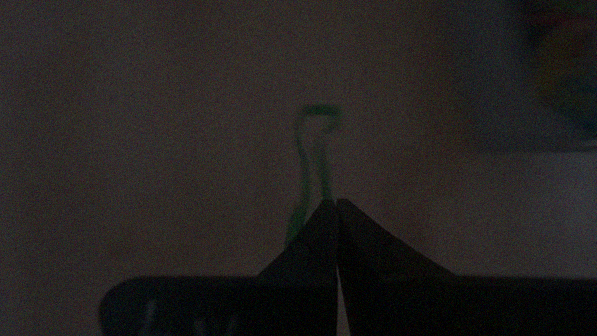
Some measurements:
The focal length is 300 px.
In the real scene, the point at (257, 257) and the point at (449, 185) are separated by 0.172 metres, point to point.
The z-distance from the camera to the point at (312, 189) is 0.225 metres.
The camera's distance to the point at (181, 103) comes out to 0.203 metres.
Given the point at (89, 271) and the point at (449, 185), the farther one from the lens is the point at (449, 185).
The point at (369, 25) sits 0.247 metres from the camera.
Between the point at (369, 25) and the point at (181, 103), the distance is 0.162 metres.
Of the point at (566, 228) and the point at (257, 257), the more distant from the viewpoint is the point at (566, 228).
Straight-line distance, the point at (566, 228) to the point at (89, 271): 0.408 metres.
